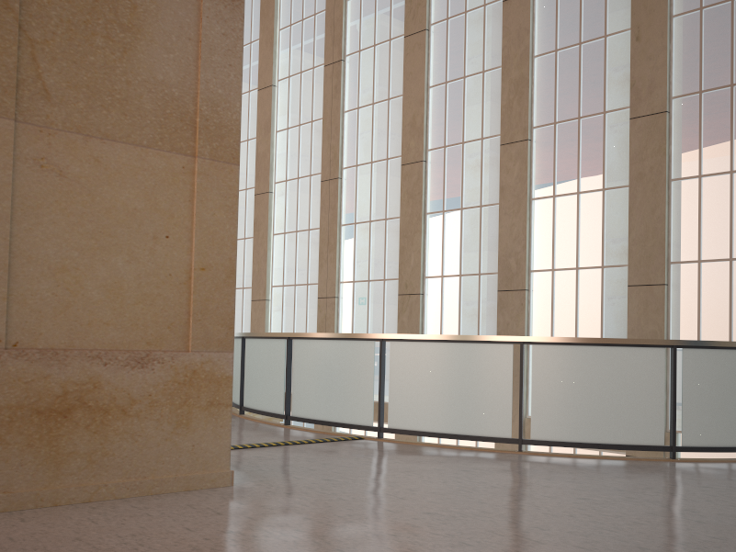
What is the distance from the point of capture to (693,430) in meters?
12.1

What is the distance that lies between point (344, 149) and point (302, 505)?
56.9ft

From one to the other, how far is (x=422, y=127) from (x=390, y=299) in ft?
15.3

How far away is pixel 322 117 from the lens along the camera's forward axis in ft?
80.9

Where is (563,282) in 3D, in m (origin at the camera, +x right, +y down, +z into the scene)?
(4.36, 0.15, 18.36)

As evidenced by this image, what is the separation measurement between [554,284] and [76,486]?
13.2m

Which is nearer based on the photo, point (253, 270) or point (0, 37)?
point (0, 37)

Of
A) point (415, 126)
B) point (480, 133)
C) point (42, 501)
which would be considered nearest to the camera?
point (42, 501)

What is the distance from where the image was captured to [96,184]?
25.8 feet

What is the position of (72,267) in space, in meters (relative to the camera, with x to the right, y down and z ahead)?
(-2.81, -0.08, 7.64)

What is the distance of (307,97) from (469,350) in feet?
48.5

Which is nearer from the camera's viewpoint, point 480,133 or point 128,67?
point 128,67

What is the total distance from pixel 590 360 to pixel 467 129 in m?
9.89

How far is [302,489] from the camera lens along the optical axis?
341 inches

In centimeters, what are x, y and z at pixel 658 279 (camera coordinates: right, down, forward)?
(584, 8, 1663)

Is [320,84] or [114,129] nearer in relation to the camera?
[114,129]

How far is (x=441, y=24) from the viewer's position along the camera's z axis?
21.7 m

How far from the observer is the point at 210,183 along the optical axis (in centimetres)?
874

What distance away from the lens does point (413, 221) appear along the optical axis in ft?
70.9

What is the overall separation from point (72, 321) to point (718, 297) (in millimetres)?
12632

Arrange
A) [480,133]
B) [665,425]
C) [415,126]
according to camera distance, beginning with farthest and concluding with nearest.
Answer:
[415,126] → [480,133] → [665,425]

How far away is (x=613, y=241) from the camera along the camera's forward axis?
17.6 meters

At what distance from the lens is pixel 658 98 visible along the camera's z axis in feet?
55.7
